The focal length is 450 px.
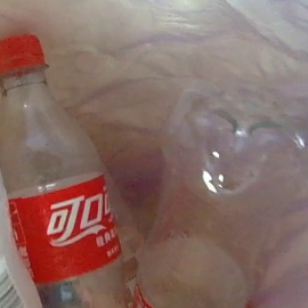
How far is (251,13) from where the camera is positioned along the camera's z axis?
0.621 ft

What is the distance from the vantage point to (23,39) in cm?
22.9

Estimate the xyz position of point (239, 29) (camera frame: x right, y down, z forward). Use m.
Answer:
(0.034, -0.051, 0.195)

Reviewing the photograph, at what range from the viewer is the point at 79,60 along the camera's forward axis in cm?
24.9

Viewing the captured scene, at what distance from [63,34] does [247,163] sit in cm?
12.1

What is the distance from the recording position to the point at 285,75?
0.614ft

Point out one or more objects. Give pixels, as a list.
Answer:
- clear plastic bottles (58,250)

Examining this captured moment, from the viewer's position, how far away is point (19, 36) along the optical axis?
0.752 feet

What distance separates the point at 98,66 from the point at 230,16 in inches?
3.24

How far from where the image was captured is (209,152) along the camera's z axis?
0.179 metres

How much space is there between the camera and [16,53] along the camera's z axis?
0.746 feet

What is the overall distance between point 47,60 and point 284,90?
0.131 meters

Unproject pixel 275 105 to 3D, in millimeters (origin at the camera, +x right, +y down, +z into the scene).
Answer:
(46, -19, 185)

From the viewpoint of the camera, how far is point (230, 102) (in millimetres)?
184
